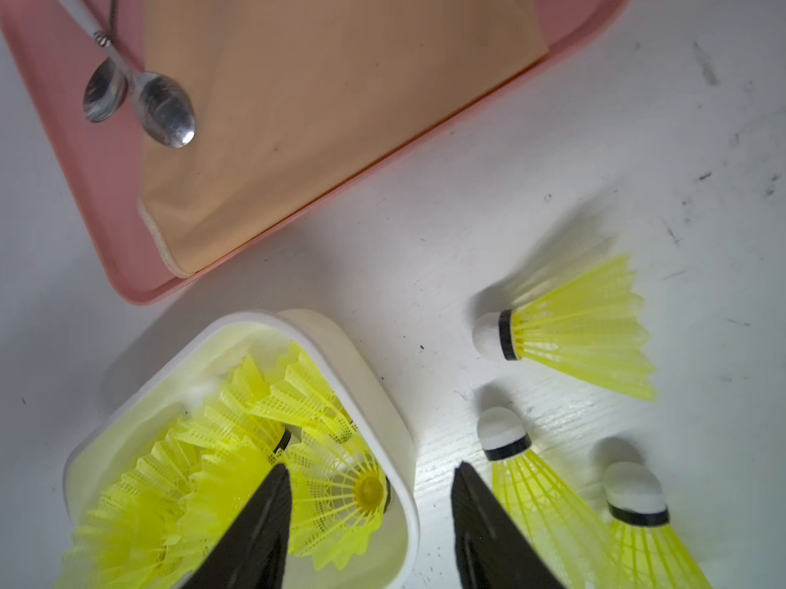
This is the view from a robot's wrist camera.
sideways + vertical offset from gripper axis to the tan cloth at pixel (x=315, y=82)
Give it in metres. To center the tan cloth at pixel (x=315, y=82) on the tool axis, the gripper moves 0.032 metres left and 0.105 metres up.
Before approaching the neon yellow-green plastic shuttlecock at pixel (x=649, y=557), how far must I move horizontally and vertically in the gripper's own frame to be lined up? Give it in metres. The alignment correction needed for the neon yellow-green plastic shuttlecock at pixel (x=649, y=557) in the gripper frame is 0.141 metres right and 0.096 metres down.
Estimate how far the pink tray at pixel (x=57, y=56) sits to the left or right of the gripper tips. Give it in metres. 0.252 metres left or so.
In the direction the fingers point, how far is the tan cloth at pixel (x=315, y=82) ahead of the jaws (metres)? The tan cloth at pixel (x=315, y=82) is 0.170 metres ahead.
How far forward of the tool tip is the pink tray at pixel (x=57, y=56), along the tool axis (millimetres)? About 253 millimetres along the axis.
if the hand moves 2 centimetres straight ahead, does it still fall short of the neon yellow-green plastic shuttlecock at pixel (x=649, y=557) yes
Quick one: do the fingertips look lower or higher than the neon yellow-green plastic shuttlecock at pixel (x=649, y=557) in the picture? The fingertips are higher in the picture.
